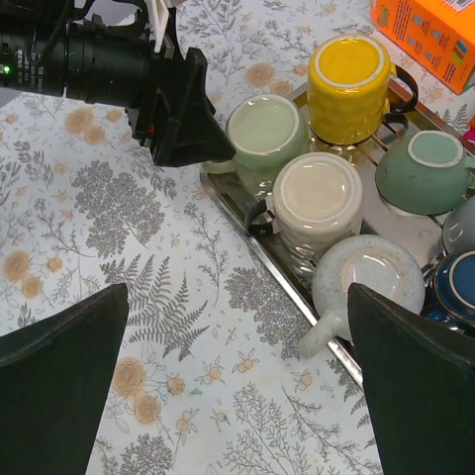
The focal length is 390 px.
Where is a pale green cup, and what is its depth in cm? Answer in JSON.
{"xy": [425, 178], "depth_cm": 37.7}
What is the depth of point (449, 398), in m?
0.076
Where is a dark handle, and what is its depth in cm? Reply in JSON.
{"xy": [403, 106], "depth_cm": 44.5}
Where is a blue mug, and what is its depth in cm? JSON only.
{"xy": [473, 284], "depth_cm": 30.9}
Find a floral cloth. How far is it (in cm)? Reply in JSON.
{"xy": [64, 210], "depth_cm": 51.1}
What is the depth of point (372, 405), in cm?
12.1
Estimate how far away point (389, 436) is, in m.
0.107
